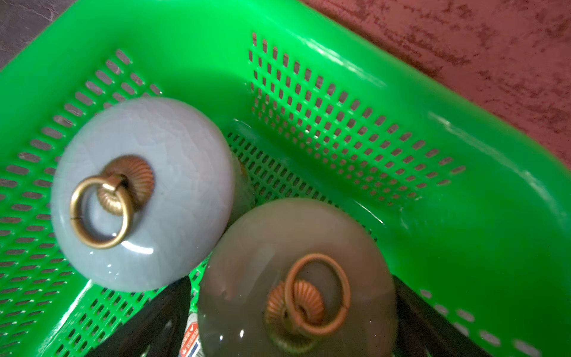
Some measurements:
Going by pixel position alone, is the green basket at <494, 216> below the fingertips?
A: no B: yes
A
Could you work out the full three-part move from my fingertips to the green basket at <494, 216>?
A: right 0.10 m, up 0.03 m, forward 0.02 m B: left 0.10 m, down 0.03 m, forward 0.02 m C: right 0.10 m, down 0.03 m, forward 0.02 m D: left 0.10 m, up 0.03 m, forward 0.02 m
A
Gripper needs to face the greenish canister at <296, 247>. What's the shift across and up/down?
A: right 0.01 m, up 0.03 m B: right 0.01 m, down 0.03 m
A
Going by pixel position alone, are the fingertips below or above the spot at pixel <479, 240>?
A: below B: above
A
